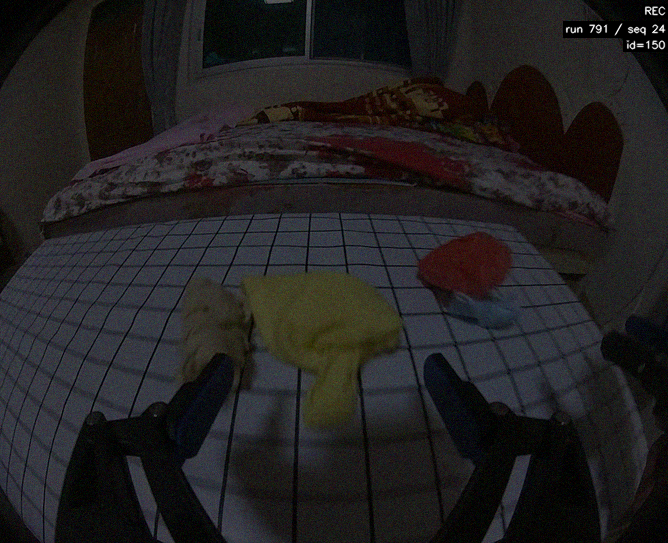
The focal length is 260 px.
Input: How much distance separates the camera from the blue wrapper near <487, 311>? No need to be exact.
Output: approx. 20cm
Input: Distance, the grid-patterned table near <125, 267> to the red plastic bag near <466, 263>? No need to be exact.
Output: approx. 41cm
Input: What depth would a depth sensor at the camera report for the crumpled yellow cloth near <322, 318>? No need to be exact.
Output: approx. 17cm
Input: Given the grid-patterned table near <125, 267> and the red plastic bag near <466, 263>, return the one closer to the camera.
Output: the red plastic bag
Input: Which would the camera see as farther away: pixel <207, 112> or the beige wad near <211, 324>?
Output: pixel <207, 112>
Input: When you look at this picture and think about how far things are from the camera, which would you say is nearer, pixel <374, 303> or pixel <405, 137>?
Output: pixel <374, 303>
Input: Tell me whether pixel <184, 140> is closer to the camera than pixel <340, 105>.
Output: yes
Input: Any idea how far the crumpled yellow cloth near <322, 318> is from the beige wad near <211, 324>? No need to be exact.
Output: approx. 8cm
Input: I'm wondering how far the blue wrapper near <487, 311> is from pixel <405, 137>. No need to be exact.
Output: approx. 65cm
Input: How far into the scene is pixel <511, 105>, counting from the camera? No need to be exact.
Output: approx. 88cm
